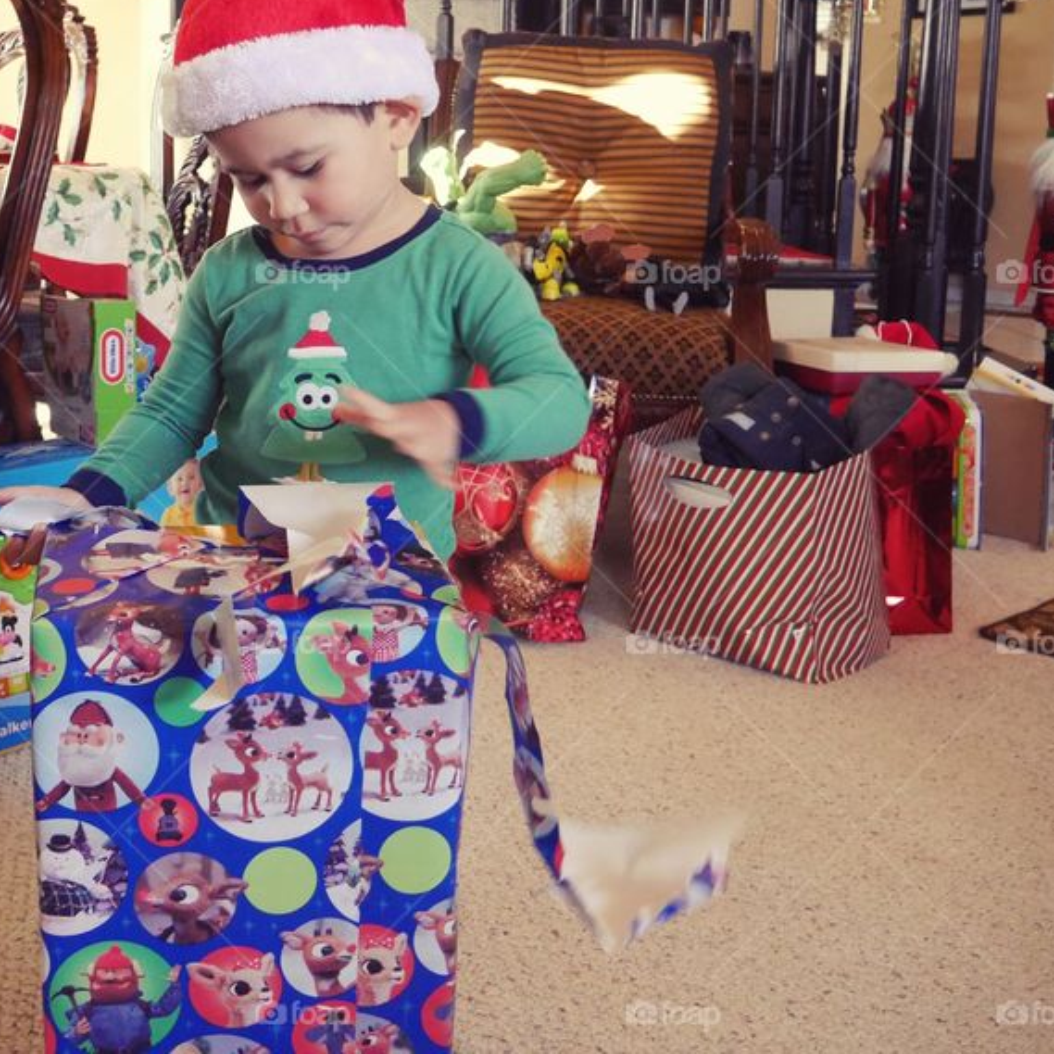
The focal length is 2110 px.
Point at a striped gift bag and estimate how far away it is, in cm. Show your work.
Position in the image: (756, 558)
Opposite edges: (632, 484), (890, 639)
Apparent span = sqrt((890 - 632)^2 + (639 - 484)^2) = 301 px
Real span: about 45.4 cm
Distance = focal length * real span / apparent span = 2110 * 45.4 / 301 = 318.3 cm
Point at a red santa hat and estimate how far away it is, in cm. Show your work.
Position in the image: (295, 34)
Opposite edges: (165, 75), (402, 8)
Apparent span = sqrt((402 - 165)^2 + (75 - 8)^2) = 246 px
Real span: about 25.3 cm
Distance = focal length * real span / apparent span = 2110 * 25.3 / 246 = 217.0 cm
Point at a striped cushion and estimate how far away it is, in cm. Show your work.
Position in the image: (606, 134)
Opposite edges: (464, 63), (723, 193)
Apparent span = sqrt((723 - 464)^2 + (193 - 63)^2) = 290 px
Real span: about 53.1 cm
Distance = focal length * real span / apparent span = 2110 * 53.1 / 290 = 386.3 cm
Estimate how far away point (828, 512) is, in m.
3.136
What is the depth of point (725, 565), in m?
3.192
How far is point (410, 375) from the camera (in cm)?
220.6
